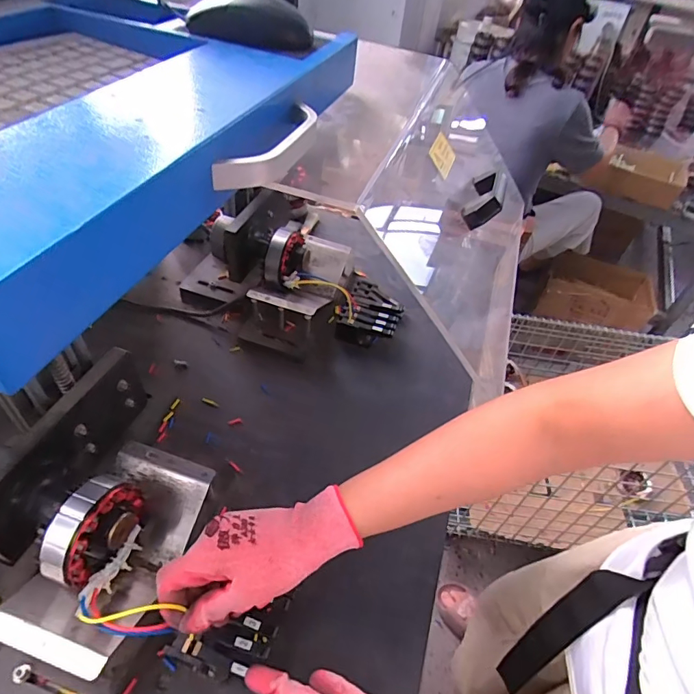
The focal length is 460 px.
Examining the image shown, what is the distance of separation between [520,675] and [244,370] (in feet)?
1.64

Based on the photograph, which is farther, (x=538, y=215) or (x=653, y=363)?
(x=538, y=215)

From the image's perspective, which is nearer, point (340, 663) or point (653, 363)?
point (653, 363)

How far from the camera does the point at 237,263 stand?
670mm

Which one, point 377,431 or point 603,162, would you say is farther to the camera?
point 603,162

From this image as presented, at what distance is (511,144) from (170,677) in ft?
4.38

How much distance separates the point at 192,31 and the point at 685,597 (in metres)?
0.60

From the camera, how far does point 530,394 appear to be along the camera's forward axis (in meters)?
0.36

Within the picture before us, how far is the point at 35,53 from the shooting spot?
384mm

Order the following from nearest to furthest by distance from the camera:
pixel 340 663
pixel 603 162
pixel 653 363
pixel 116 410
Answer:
pixel 653 363 < pixel 340 663 < pixel 116 410 < pixel 603 162

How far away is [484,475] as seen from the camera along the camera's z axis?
14.25 inches

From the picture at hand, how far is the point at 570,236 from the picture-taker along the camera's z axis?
1.50 m

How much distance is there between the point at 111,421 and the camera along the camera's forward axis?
0.47 m

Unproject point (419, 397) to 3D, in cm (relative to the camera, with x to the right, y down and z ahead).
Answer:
(9.7, 6.8, 61.2)

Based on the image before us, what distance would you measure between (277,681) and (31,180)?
15.21 inches

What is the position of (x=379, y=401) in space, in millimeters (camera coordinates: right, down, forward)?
(43, 72, 607)

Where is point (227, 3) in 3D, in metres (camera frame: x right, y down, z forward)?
(-0.110, -0.314, 0.421)

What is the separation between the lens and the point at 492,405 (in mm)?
374

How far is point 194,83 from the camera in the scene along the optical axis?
37.5 cm

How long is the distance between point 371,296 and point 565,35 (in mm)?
1003

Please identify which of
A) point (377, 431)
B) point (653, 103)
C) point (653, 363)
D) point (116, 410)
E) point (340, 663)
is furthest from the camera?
point (653, 103)

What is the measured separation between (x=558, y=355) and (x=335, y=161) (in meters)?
1.00

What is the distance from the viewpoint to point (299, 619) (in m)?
0.42
